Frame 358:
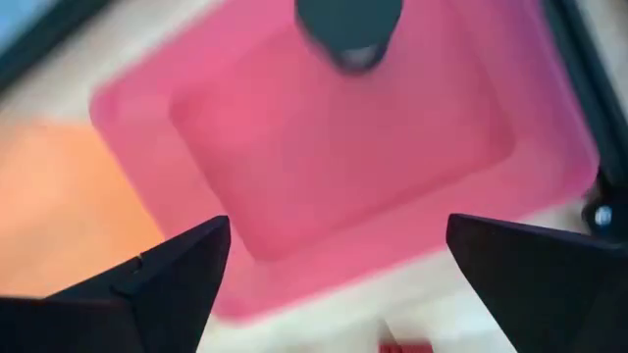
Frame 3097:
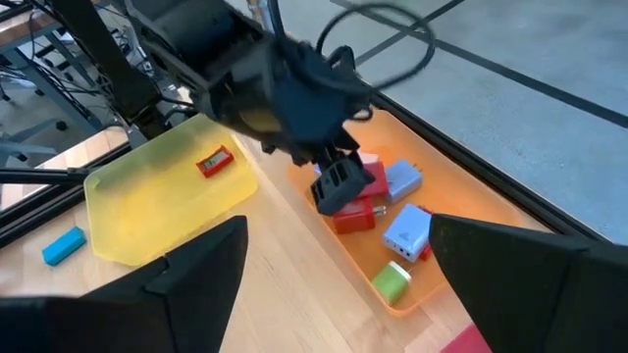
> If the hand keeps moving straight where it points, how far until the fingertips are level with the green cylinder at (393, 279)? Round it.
approximately 21 centimeters
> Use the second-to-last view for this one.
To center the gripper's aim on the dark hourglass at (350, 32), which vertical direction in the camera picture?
up
